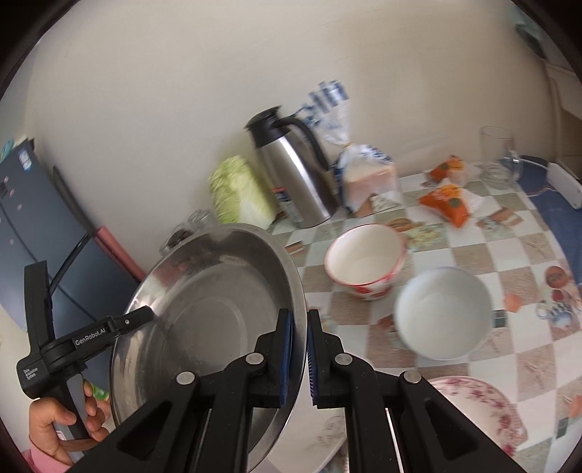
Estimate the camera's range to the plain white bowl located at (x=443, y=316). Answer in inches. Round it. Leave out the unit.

9

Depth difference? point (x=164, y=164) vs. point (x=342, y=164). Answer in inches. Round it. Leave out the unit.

11

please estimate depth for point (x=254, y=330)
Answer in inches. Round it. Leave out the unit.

6

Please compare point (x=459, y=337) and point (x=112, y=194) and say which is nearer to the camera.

point (x=459, y=337)

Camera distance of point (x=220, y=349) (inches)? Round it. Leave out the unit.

7

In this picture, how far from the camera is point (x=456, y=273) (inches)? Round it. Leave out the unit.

8

